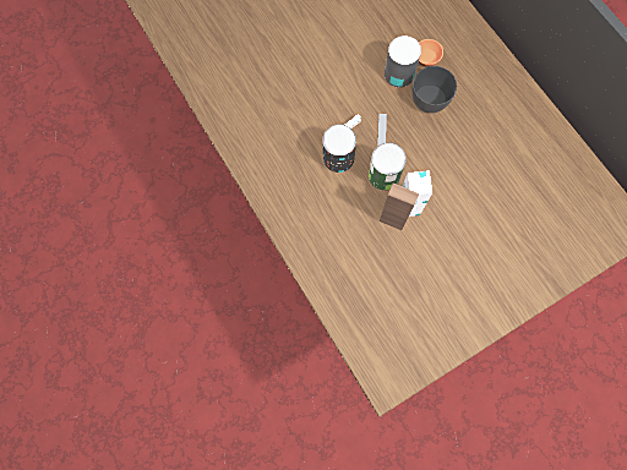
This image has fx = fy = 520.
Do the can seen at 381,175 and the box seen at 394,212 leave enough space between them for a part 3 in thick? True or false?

False

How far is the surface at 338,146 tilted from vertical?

88°

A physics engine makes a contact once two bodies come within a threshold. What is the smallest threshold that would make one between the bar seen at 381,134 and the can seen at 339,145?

2 in

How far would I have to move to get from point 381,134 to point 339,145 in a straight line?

7 in

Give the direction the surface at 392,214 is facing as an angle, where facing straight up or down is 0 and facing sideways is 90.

90°

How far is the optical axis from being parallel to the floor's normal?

15°

